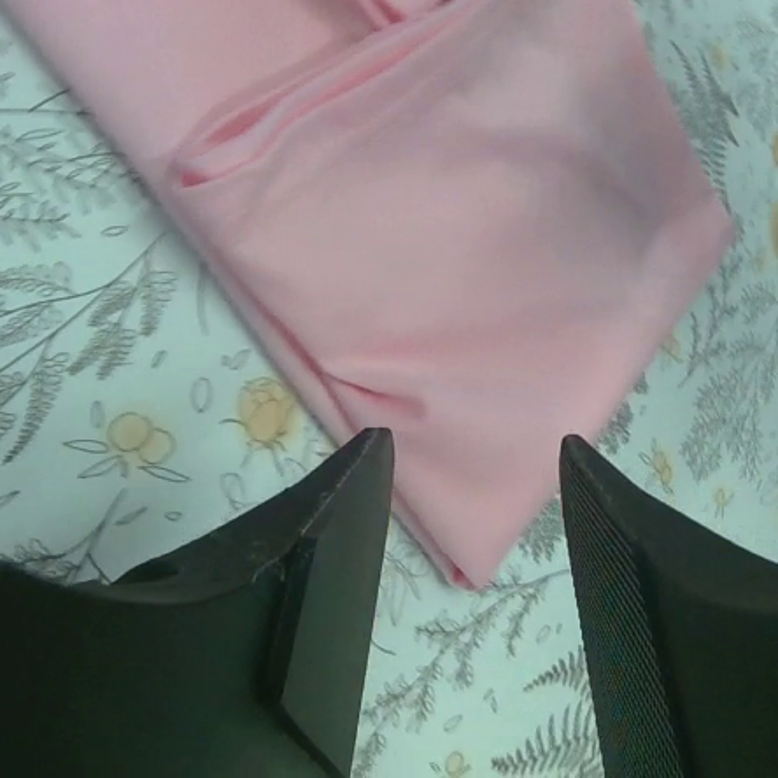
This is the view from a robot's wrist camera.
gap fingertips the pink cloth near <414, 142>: 13.6 centimetres
